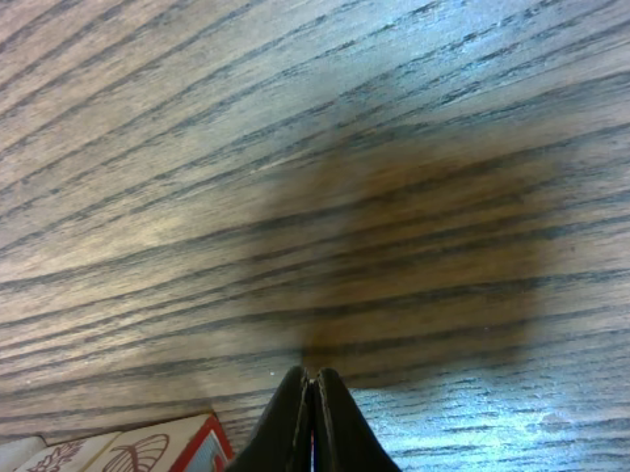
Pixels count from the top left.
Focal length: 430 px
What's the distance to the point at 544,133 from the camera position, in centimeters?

Along the camera's viewing axis, the point at 544,133 is 8.2 cm out.

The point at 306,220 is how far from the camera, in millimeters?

The distance from the camera to the point at 306,220 is 96 mm.

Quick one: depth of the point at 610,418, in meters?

Along the camera's viewing axis, the point at 610,418 is 0.090 m out.

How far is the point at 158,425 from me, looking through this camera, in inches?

From the viewpoint of this photo, the point at 158,425 is 4.6 in away.

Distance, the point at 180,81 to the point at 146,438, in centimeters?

distance from the point at 180,81 to the point at 146,438 is roughly 9.0 cm

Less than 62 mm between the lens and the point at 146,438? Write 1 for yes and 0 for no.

0

